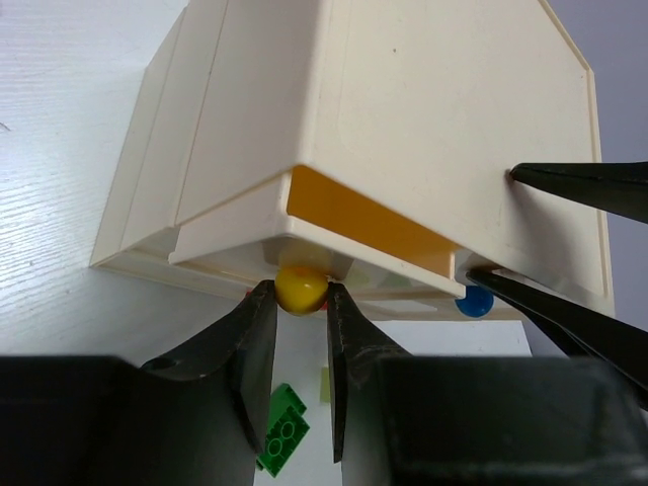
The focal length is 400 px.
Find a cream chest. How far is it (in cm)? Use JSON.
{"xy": [405, 122], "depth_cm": 12.0}
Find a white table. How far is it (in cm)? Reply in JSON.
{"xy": [61, 133], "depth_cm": 27.2}
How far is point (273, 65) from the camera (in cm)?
11.5
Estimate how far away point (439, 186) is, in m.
0.127
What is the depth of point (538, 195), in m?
0.180
